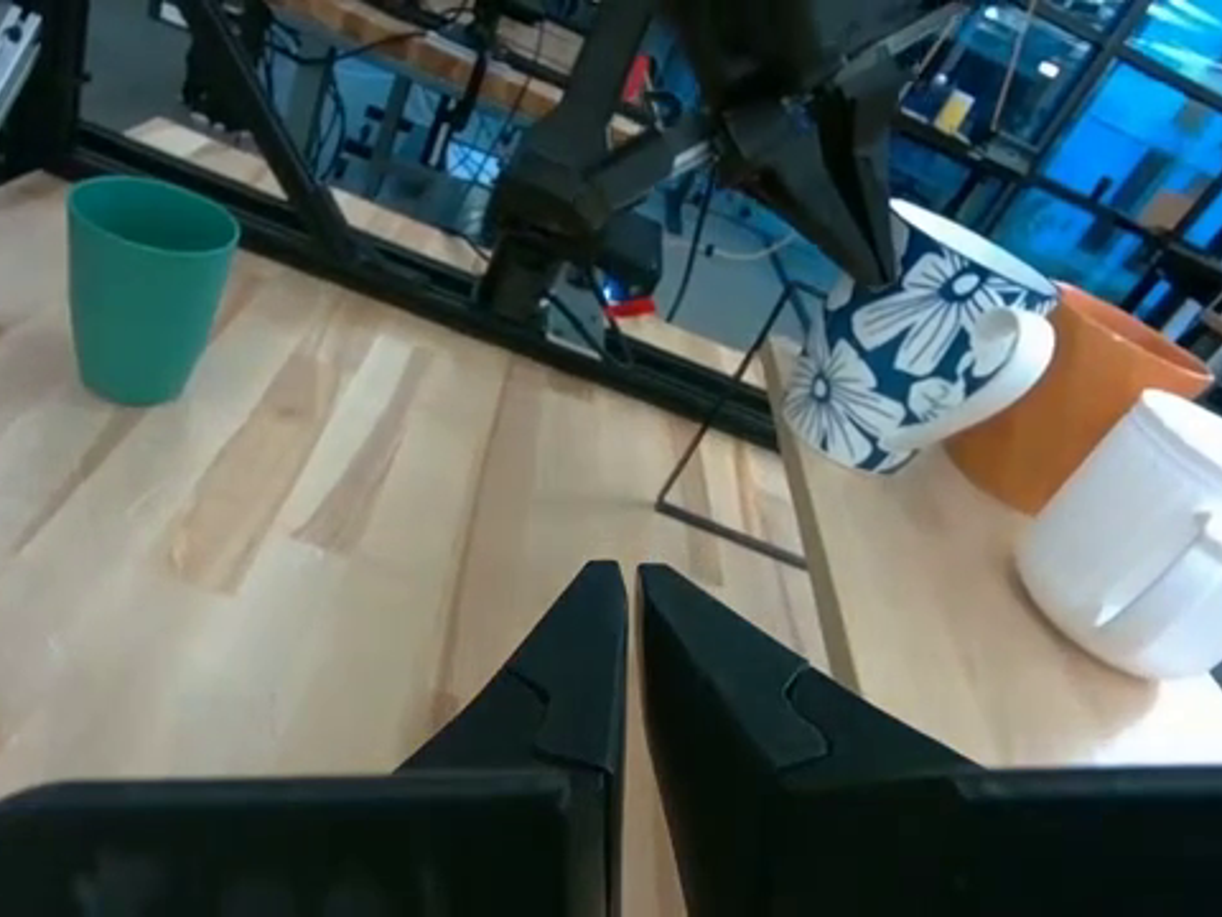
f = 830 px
### To make space for a caption beside the orange mug at (1022, 454), away from the dark green cup, should the image be padded on the right or left edge?
right

### From the camera's view, to catch the dark green cup before it topples sideways into the blue mug at (925, 355), put the support on its left or right side?
right

### Measuring x from the photo's centre, increasing to the left, is the blue mug at (925, 355)'s horizontal error positive or negative?
negative

